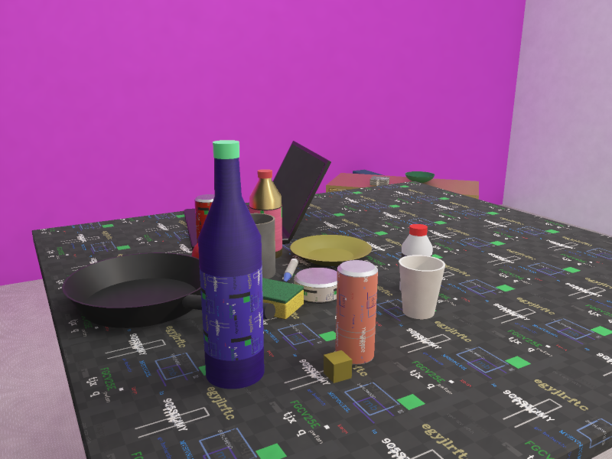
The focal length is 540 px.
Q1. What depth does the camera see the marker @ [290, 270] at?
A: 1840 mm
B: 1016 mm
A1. B

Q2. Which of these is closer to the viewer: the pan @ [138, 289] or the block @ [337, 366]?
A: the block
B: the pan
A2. A

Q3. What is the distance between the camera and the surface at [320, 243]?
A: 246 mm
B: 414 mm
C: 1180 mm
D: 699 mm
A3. C

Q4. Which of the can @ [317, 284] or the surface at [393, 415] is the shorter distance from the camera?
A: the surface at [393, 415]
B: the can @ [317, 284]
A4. A

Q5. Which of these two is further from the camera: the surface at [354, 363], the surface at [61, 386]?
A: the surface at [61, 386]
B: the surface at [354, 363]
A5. A

